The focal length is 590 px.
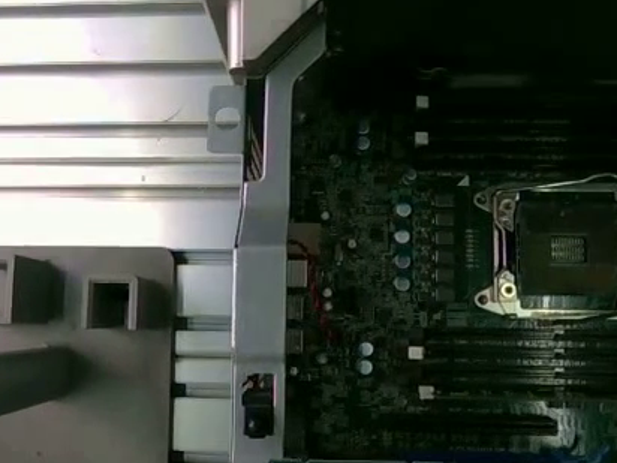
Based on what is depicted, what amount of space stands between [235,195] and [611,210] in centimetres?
21.2

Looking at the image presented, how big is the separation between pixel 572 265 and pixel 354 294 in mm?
120

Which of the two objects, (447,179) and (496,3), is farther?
(447,179)

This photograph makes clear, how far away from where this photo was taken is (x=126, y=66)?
372 mm

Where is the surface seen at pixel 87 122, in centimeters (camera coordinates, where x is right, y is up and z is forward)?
(-13.8, 6.8, 36.7)

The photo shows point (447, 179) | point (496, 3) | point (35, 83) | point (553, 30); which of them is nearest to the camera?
point (496, 3)

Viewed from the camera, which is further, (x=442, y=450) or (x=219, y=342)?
(x=219, y=342)

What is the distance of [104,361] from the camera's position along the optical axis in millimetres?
341

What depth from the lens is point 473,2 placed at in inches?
9.60

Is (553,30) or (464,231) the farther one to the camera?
(464,231)

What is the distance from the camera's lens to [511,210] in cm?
33.3

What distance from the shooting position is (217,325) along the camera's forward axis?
1.144 ft

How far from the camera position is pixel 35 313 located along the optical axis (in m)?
0.332

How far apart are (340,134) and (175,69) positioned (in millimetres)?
114

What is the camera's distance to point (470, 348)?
325 mm

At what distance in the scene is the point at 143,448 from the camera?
0.334 meters

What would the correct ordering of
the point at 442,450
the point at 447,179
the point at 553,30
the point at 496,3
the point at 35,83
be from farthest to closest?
the point at 35,83 > the point at 447,179 > the point at 442,450 > the point at 553,30 > the point at 496,3

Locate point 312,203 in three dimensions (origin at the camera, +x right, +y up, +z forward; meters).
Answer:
(0.002, 0.016, 0.338)

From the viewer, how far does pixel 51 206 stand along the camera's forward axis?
1.181 ft

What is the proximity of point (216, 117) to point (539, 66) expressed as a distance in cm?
19.5

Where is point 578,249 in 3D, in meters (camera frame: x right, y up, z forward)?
(0.148, -0.010, 0.331)

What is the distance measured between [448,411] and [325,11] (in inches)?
8.57

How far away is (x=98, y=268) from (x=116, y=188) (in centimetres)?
5.1
